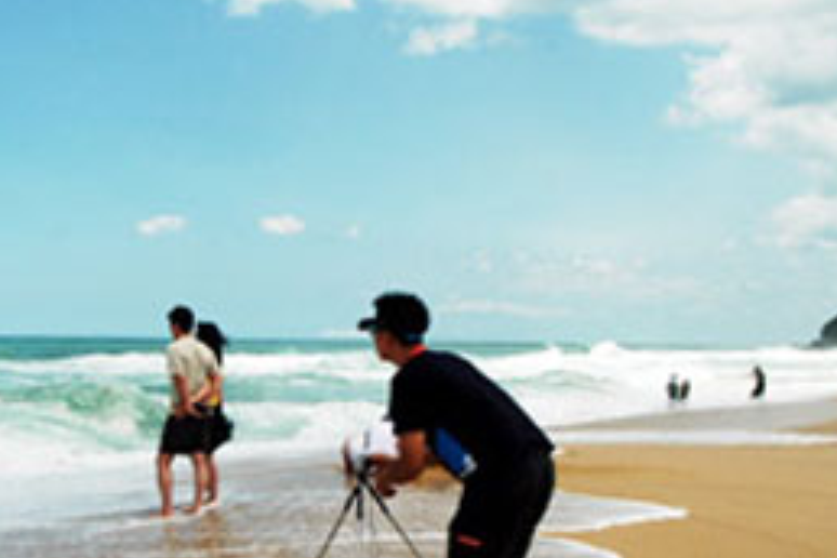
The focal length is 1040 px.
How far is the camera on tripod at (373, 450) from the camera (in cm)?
424.2
